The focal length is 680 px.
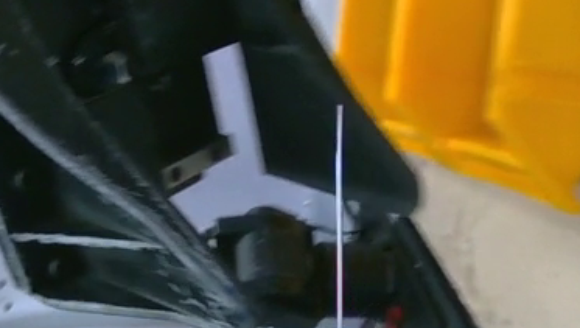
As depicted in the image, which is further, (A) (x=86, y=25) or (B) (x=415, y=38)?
(B) (x=415, y=38)

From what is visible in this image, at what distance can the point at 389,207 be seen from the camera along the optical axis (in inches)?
8.98

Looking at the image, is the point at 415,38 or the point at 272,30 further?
the point at 415,38

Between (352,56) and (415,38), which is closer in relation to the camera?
(415,38)

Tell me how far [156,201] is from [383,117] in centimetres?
34.5

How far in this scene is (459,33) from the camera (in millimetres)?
387

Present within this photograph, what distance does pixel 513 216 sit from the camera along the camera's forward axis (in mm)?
398

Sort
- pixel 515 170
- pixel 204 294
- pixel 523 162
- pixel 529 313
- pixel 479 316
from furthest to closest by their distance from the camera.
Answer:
1. pixel 479 316
2. pixel 529 313
3. pixel 515 170
4. pixel 523 162
5. pixel 204 294

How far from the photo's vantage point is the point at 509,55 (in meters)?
0.274

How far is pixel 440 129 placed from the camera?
0.394m

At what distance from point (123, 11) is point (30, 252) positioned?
3.17 inches

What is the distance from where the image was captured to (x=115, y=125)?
0.227 metres

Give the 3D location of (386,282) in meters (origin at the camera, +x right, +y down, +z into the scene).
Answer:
(0.078, 0.096, 0.536)

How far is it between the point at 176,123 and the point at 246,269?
265mm

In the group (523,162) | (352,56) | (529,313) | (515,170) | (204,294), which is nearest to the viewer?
(204,294)

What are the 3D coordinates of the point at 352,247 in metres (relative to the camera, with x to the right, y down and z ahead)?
(0.052, 0.070, 0.556)

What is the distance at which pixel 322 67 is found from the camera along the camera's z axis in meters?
0.229

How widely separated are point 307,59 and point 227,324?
3.73 inches

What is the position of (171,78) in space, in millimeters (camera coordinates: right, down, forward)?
(-41, -29, 245)

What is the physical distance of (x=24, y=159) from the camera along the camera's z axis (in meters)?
0.201

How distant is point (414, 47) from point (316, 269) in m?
0.207

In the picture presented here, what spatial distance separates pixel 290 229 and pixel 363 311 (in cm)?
9.4

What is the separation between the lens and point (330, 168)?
0.776 feet
